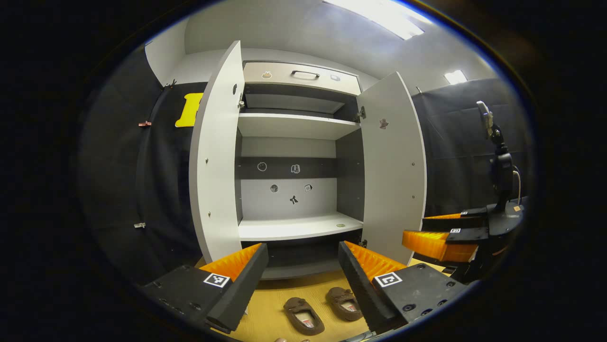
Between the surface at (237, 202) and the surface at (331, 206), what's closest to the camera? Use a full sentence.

Checking the surface at (237, 202) against the surface at (331, 206), the one with less depth is the surface at (237, 202).

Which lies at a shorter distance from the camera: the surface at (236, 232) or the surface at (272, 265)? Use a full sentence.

Between the surface at (236, 232) and the surface at (272, 265), the one more in the foreground is the surface at (236, 232).

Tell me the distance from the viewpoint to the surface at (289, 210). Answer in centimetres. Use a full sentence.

From the viewpoint of this photo, the surface at (289, 210) is 74.1 centimeters away.

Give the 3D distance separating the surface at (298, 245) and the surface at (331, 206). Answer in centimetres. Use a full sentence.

The distance from the surface at (298, 245) to the surface at (331, 206) is 29.2 centimeters.

